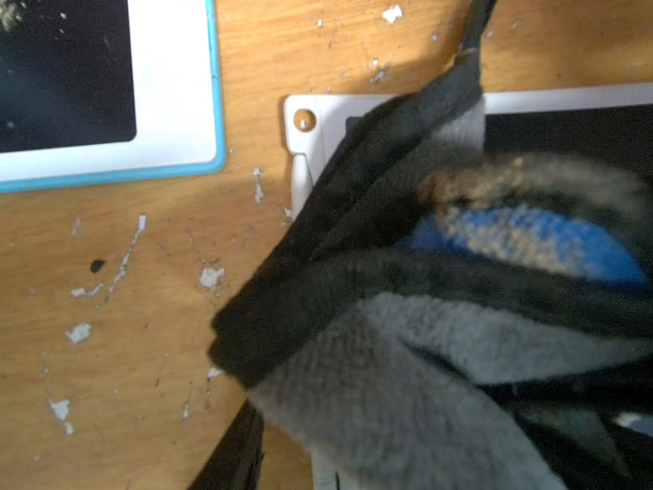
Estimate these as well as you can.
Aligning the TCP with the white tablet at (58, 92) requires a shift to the left.
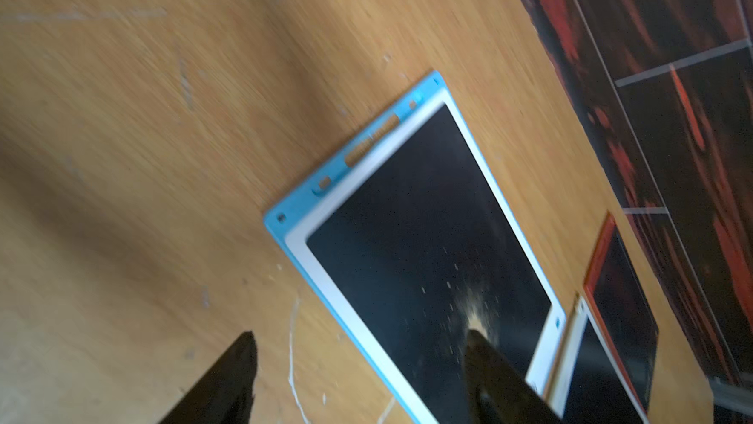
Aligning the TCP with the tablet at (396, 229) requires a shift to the right.
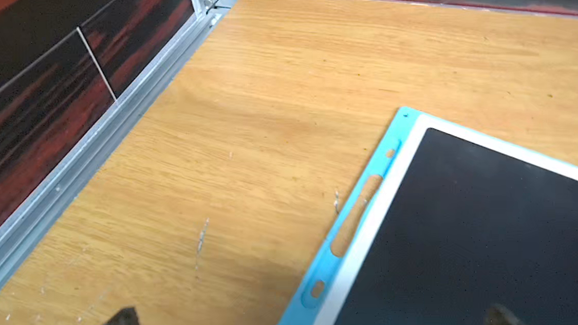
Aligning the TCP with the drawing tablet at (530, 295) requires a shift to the right.
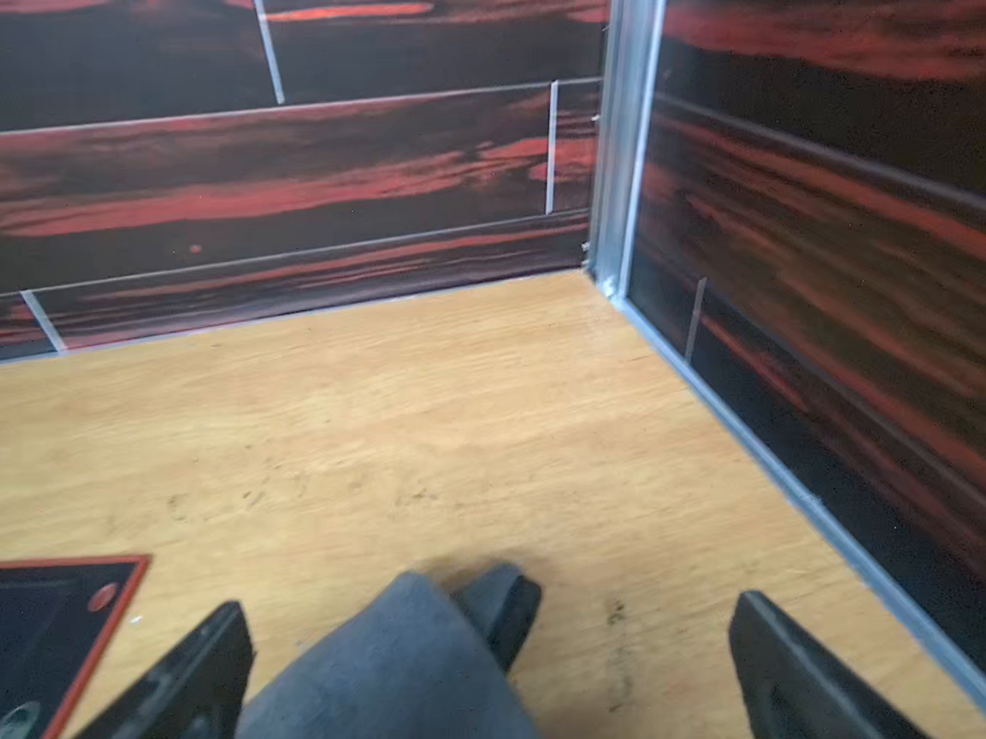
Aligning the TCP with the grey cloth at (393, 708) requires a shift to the left.
